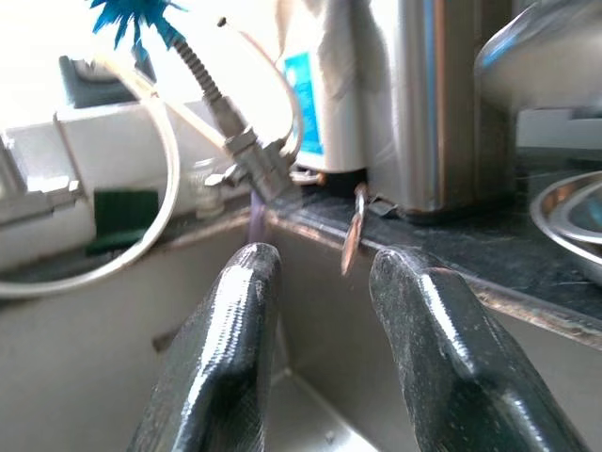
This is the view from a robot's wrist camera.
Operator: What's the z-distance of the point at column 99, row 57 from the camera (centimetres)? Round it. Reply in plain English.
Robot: It's roughly 39 cm from the lens.
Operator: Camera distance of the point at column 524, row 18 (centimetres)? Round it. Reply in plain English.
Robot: About 16 cm from the camera.
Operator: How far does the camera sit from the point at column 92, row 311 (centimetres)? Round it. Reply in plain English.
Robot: 35 cm, roughly.
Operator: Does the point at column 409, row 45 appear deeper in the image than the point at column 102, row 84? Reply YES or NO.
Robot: NO
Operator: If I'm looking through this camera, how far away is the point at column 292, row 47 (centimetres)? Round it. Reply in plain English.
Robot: 39 cm, roughly.
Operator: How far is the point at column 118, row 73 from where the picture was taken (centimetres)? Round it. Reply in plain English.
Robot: It's roughly 38 cm from the lens.
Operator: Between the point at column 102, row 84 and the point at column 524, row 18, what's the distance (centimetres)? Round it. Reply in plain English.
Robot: Roughly 40 cm in a straight line.
